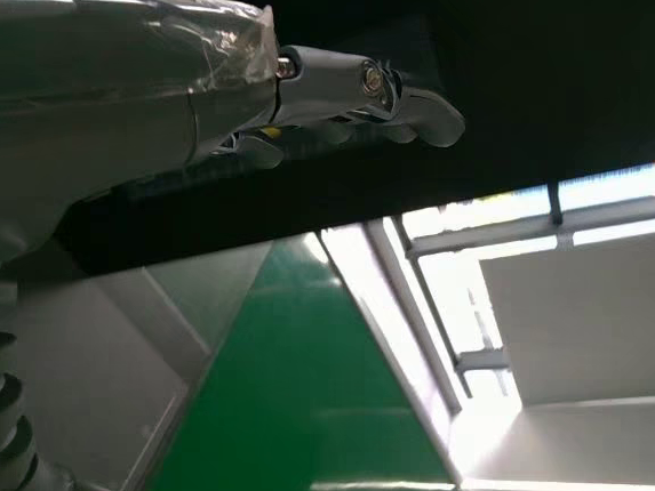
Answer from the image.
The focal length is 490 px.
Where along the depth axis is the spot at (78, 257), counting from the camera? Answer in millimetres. Estimated at 363 mm.
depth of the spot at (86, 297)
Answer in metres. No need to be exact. Roughly 0.38 m.
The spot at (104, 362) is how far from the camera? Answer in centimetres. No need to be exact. 38 cm or so.
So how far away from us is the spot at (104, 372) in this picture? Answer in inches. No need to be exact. Looks like 15 in.
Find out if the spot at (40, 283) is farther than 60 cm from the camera No
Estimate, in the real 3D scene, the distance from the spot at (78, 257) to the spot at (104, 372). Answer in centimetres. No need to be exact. Around 9 cm, point to point.
